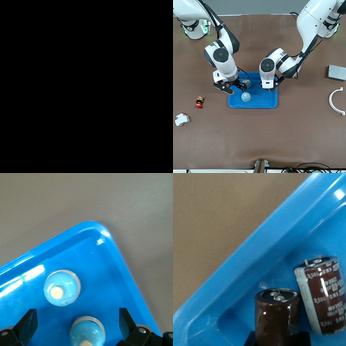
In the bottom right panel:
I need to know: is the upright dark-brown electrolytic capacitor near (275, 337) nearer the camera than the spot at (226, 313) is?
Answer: Yes
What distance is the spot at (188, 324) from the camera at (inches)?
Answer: 5.9 in
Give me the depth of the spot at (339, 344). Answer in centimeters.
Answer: 15.1 cm
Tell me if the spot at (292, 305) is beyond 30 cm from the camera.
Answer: No
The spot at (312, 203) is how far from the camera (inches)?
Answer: 4.3 in
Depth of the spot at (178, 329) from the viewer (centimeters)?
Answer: 15.3 cm
